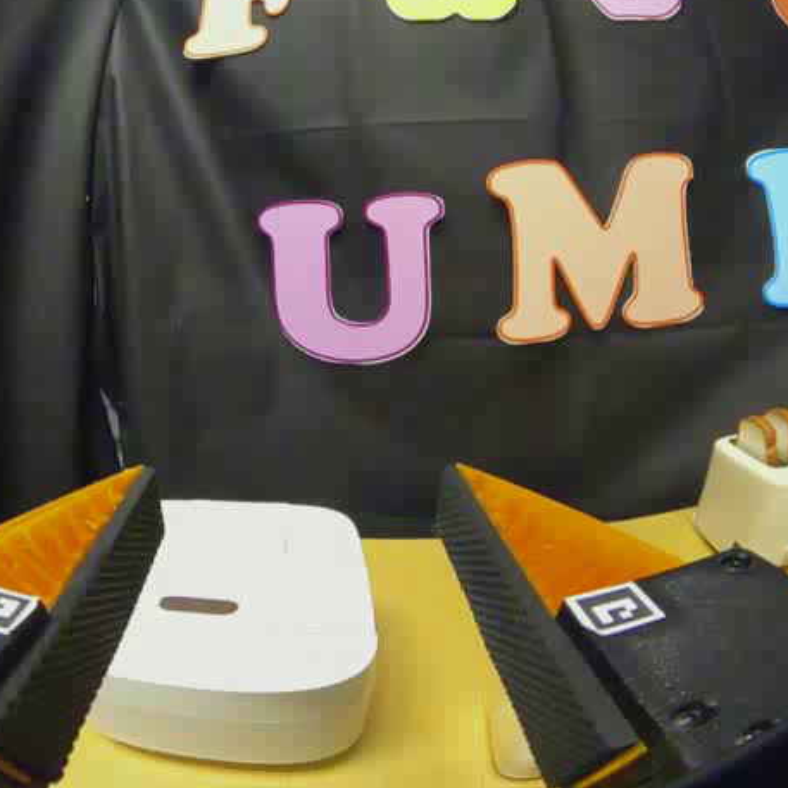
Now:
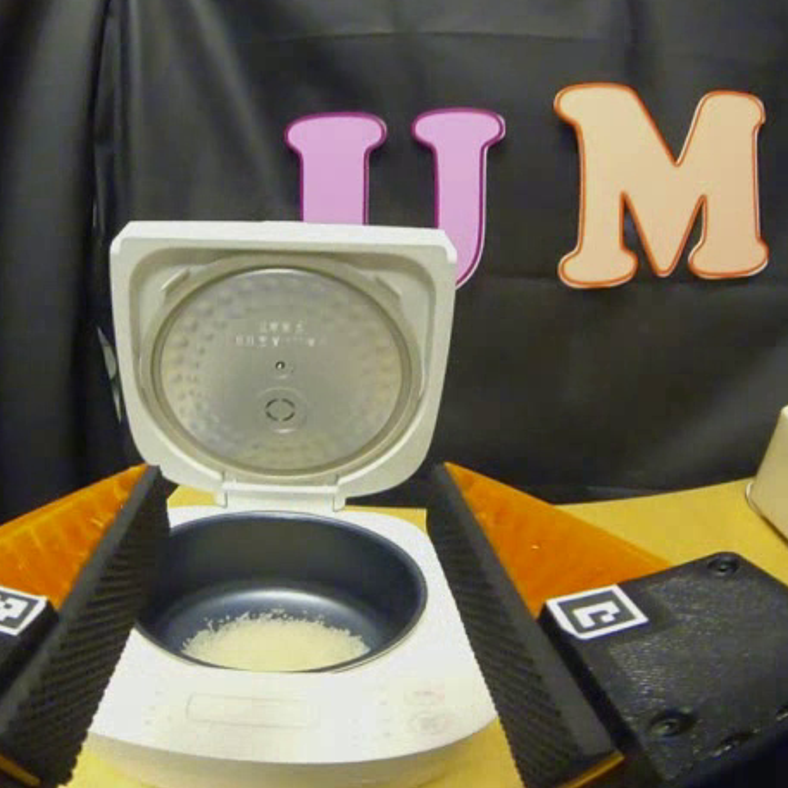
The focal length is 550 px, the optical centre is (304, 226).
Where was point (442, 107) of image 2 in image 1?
[389, 192]
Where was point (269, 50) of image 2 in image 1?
[240, 145]
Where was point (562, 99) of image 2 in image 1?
[494, 178]
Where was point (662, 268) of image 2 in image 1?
[596, 321]
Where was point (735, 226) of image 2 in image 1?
[667, 278]
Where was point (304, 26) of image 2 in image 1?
[268, 122]
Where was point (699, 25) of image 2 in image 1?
[628, 89]
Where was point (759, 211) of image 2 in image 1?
[691, 261]
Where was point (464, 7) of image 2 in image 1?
[408, 97]
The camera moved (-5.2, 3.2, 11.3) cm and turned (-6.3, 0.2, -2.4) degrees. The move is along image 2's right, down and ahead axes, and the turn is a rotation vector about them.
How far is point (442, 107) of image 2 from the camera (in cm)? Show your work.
Same point in image 1: (389, 192)
Lens distortion: too large to triangulate
Estimated depth ≈ 70.2 cm
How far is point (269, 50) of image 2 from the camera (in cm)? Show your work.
Same point in image 1: (240, 145)
Lens distortion: too large to triangulate
Estimated depth ≈ 78.7 cm
